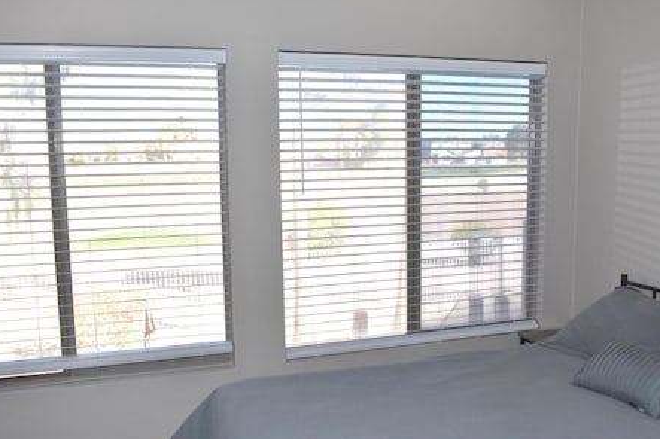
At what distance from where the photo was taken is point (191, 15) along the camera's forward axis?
355 centimetres

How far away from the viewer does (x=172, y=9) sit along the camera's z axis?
3520 mm

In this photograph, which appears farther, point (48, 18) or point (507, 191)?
point (507, 191)

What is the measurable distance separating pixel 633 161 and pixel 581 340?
0.98 m

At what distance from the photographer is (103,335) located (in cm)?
358

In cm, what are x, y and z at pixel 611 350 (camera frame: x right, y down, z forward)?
(115, 54, 301)

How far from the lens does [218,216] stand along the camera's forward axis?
3.67m

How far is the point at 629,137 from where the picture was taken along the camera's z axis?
379 cm

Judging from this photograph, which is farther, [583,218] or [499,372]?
[583,218]

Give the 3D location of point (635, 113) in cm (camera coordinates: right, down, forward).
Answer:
(154, -53, 375)

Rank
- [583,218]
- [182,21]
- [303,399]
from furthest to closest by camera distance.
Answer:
[583,218]
[182,21]
[303,399]

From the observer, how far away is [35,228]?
346cm

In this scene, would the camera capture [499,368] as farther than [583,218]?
No

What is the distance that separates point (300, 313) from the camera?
150 inches

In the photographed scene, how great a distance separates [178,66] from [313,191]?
33.6 inches

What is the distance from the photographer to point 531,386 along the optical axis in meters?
3.06

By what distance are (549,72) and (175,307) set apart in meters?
2.34

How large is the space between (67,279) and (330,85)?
1.52 m

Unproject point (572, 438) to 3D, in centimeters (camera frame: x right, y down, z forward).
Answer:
(83, 75, 252)

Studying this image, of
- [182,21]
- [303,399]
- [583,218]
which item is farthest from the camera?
[583,218]

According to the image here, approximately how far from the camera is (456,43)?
12.9 feet

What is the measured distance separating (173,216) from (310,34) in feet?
3.55

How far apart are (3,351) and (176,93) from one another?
1.39m
